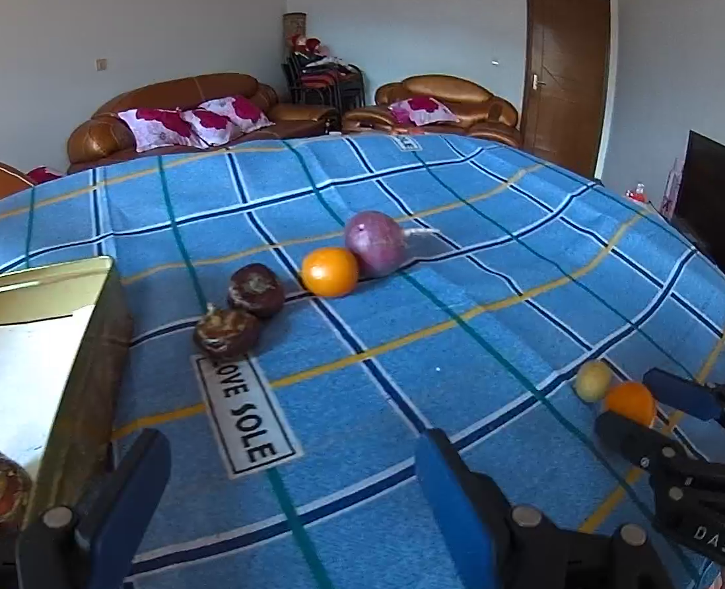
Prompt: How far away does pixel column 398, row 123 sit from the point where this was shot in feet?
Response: 10.1 ft

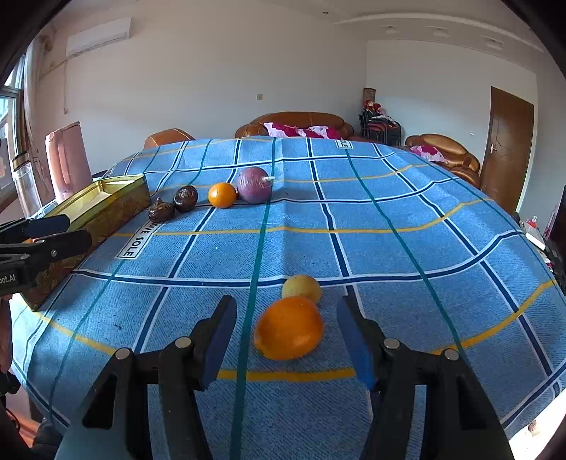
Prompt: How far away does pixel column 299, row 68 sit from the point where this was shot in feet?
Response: 8.2 ft

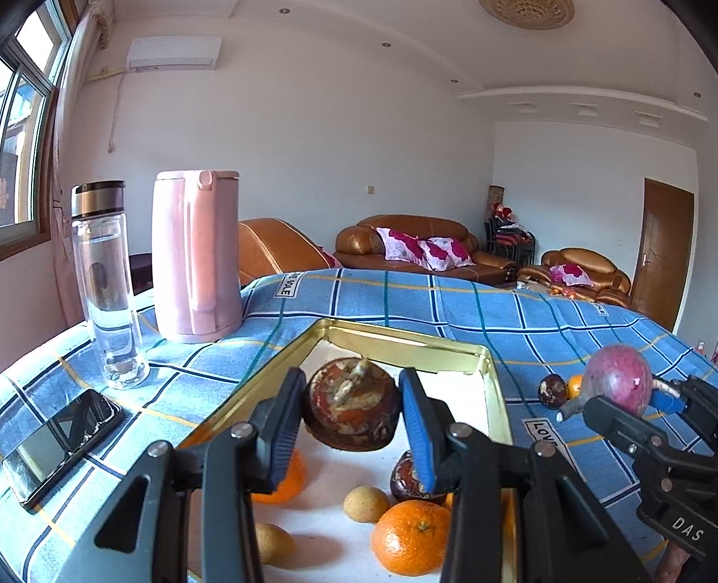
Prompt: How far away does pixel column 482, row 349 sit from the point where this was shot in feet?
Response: 0.9 ft

